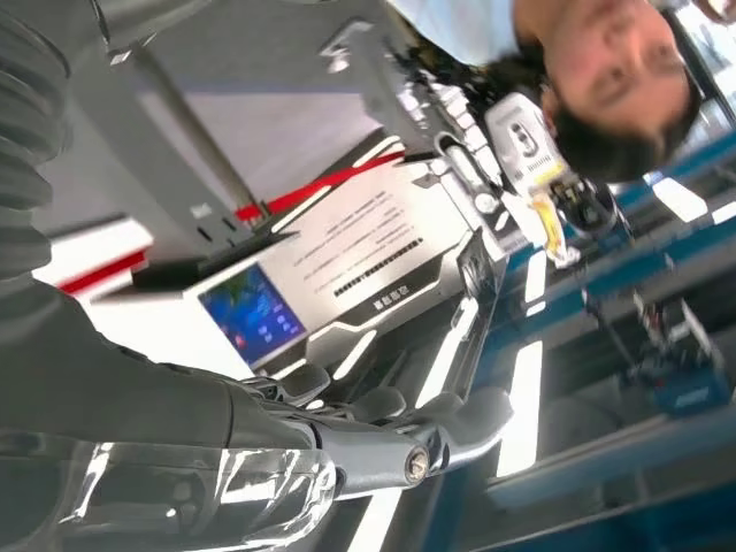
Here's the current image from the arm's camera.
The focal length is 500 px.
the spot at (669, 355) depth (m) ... 1.86
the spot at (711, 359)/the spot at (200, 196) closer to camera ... spot at (200, 196)
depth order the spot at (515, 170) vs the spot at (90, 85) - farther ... spot at (515, 170)
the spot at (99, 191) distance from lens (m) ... 1.31
